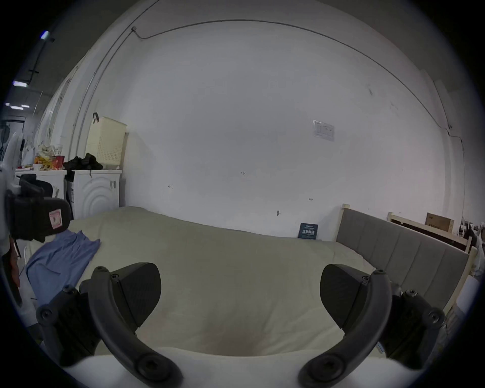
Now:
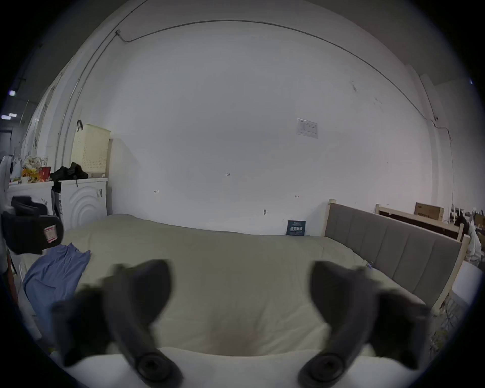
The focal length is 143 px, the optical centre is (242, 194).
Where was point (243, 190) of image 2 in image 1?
[258, 190]
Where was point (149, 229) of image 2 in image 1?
[160, 223]
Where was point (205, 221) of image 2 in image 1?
[217, 218]
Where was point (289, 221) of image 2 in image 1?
[302, 224]
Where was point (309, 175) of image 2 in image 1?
[324, 179]
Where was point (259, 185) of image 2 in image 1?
[273, 186]
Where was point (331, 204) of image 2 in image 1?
[344, 209]
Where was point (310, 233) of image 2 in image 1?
[321, 237]
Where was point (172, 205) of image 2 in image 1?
[185, 201]
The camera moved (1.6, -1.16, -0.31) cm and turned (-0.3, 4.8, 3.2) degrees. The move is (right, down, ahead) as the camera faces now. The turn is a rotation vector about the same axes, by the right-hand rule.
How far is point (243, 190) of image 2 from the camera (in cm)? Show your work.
In image 1: (258, 190)
Lens distortion: small
Corrected for the turn = (258, 190) rotated by (0.3, -4.8, -3.2) degrees = (246, 189)
Shift in x = 246 − 243 = 3 px, too small to triangulate
Depth ≈ 116.7 cm
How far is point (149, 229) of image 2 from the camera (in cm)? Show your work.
In image 1: (160, 223)
Lens distortion: too large to triangulate
Depth ≈ 90.1 cm
